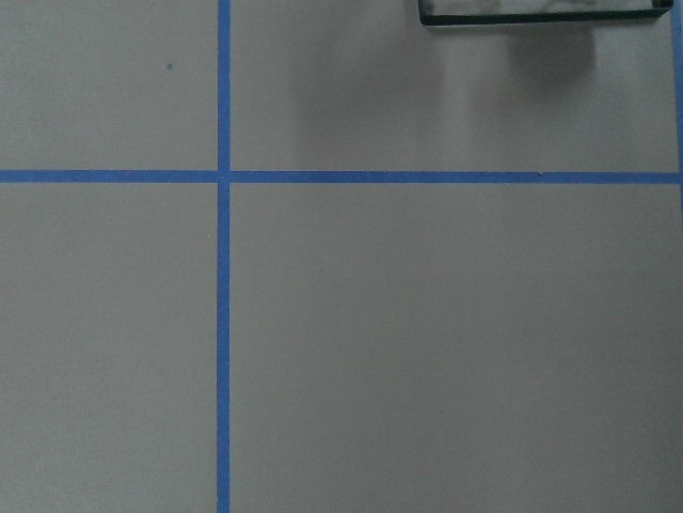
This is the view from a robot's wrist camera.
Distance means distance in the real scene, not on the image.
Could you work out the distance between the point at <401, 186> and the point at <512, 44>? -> About 16.1 centimetres
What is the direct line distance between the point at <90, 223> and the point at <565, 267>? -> About 39.7 centimetres
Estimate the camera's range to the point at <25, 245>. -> About 39.3 centimetres
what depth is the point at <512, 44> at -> About 43.3 centimetres
